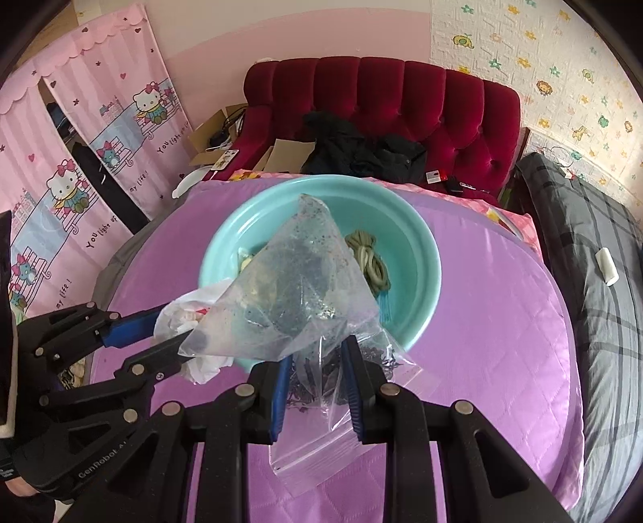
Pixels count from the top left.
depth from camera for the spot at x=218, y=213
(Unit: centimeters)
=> 44.4 cm
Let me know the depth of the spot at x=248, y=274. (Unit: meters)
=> 0.121 m
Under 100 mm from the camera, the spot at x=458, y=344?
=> No
